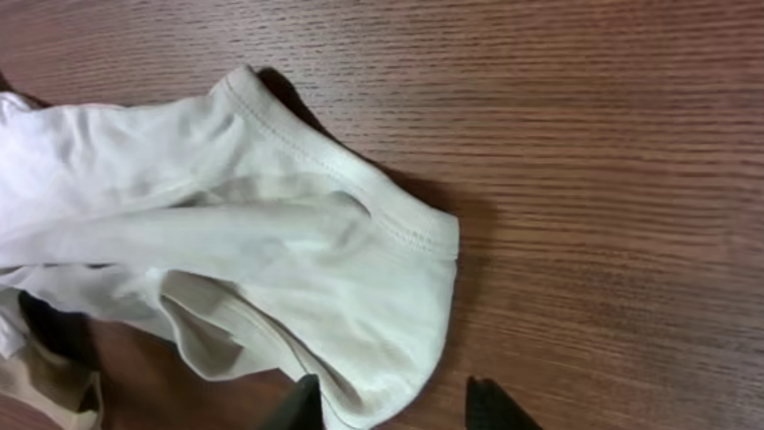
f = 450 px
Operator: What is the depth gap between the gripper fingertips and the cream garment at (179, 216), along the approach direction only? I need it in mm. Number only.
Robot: 112
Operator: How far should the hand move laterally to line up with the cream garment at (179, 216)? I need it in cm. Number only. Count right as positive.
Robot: -10.2
